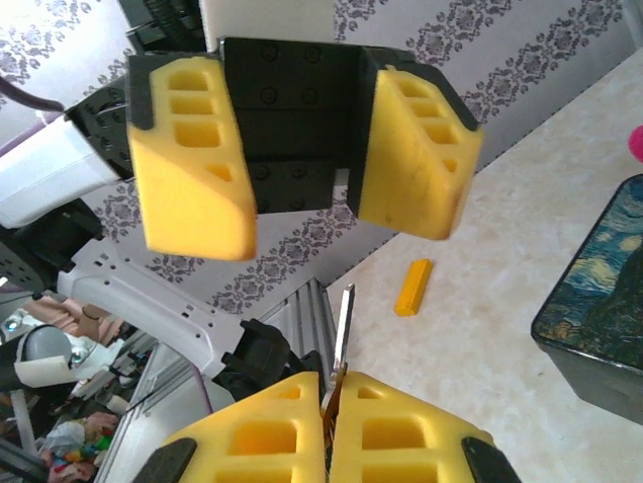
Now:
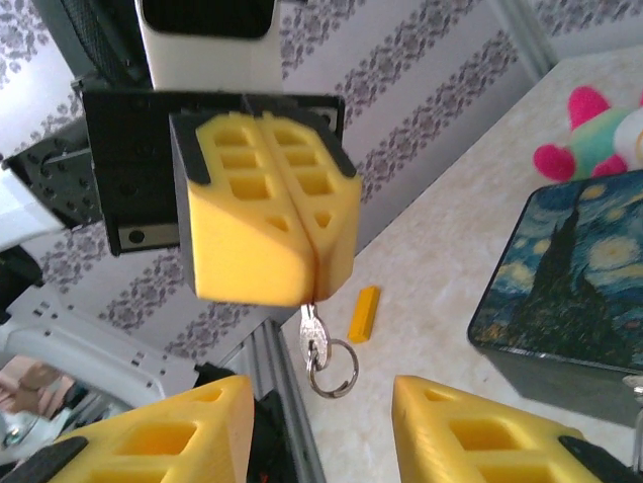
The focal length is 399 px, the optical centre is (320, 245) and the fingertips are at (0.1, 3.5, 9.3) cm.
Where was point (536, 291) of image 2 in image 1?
[618, 292]
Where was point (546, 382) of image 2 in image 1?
[616, 391]
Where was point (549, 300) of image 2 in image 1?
[633, 305]
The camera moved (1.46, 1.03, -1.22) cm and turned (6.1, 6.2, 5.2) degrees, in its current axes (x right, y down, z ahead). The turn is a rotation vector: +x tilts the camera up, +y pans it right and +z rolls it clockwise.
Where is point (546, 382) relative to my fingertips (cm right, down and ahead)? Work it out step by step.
In image 1: (616, 391)
Lens distortion: small
Corrected for the turn = (616, 391) rotated by (-6.1, -6.2, -5.2) degrees = (577, 403)
Parallax in x = 577 − 546 = 31 px
Pixels from centre = 577 − 320 = 257 px
Depth = (focal length × move right − pixels from centre × move ahead) / parallax = (399 × 1.46 − 257 × (-1.22)) / 31 = (582.54 − (-313.54)) / 31 = 896.08 / 31 = 28.9 cm
Right of the camera ≈ 16.6 cm
Down from the camera ≈ 10.0 cm
From the fingertips = (right, down, depth) − fingertips = (16.6, 10.0, 28.9) − (0.1, 3.5, 9.3) = (16.5, 6.5, 19.6) cm
Is that point where the fingertips would close? no
